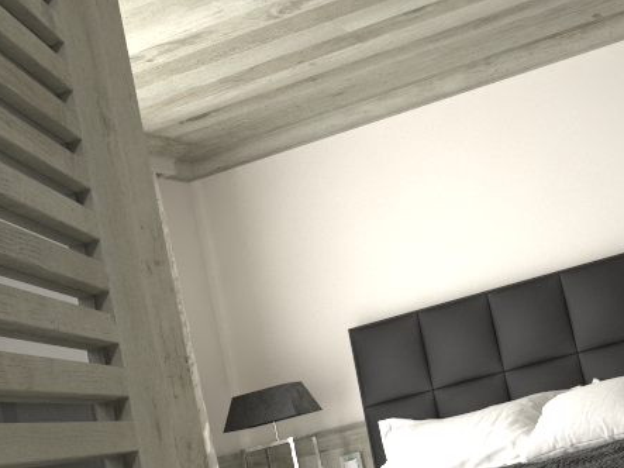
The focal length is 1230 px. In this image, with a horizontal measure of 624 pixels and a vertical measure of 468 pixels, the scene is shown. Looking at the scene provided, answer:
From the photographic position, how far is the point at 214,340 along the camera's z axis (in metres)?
7.06

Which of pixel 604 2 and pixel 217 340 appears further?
pixel 217 340

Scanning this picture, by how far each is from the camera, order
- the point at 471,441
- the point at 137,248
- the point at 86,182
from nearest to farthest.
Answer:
the point at 86,182 → the point at 137,248 → the point at 471,441

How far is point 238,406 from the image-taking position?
257 inches

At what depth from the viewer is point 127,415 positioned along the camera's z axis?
155cm

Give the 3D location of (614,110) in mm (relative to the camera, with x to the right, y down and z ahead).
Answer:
(1543, -628, 6133)

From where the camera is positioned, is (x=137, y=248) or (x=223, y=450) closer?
(x=137, y=248)

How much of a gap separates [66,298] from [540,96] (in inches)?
202

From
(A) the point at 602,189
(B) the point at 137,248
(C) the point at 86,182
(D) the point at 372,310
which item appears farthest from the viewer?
(D) the point at 372,310

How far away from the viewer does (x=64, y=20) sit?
165cm

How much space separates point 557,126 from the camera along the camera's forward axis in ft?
20.6

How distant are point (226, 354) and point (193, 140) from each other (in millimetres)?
1231

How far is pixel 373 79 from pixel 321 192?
33.1 inches

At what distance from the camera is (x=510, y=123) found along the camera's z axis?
21.0ft

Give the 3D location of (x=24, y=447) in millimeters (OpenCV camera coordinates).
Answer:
(-256, 192, 1178)

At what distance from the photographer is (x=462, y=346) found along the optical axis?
629 centimetres

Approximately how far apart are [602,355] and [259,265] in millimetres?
2048

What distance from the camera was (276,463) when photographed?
22.6ft

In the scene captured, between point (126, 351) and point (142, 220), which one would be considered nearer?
point (126, 351)

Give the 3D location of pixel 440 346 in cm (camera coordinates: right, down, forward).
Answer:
(66, 58, 635)

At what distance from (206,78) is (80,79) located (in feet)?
13.5

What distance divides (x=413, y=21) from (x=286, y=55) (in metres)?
0.60

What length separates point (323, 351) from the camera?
6806mm
